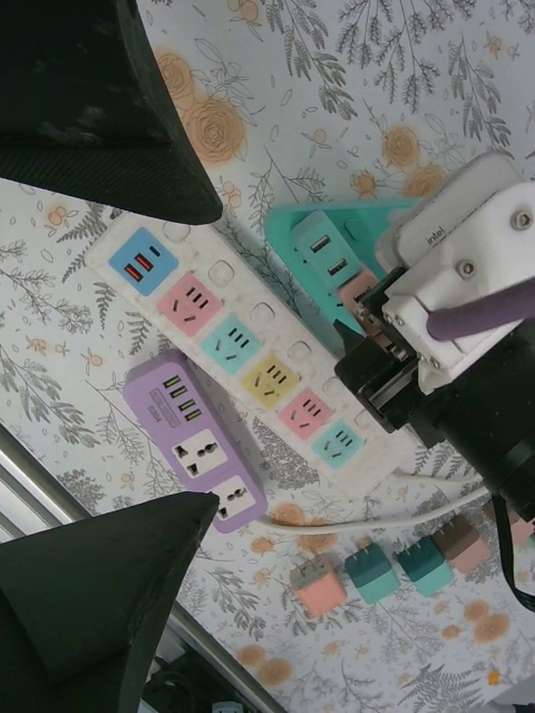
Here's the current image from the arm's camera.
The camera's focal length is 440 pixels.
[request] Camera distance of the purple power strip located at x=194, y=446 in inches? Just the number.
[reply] 13.4
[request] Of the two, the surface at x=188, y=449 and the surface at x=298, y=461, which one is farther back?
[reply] surface at x=298, y=461
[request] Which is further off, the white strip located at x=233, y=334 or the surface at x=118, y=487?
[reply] surface at x=118, y=487
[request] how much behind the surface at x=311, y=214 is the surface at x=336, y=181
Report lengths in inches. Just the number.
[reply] 2.5
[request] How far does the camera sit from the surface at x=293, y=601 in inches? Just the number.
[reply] 17.6
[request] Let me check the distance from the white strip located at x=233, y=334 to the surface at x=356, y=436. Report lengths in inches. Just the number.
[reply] 5.4
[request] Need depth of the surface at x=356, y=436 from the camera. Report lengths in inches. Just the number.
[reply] 14.3
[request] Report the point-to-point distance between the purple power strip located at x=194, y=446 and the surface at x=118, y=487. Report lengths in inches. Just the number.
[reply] 3.5
